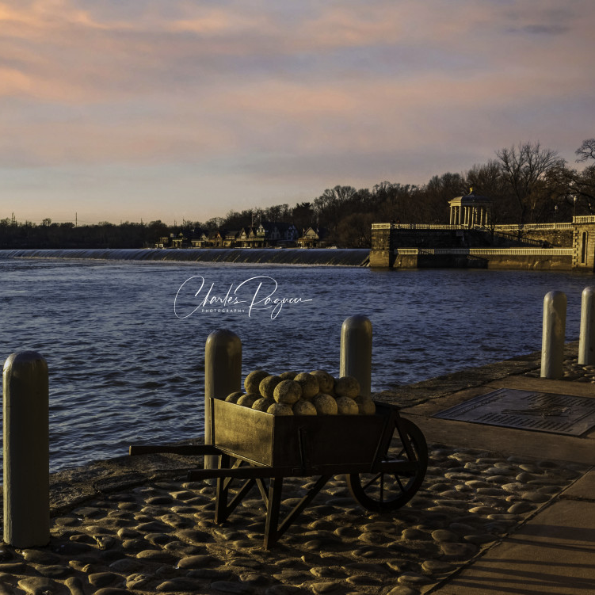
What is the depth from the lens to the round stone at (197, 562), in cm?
407.0
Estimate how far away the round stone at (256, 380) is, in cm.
460.9
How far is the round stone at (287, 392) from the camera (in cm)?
430.5
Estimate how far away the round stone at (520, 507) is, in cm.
495.7
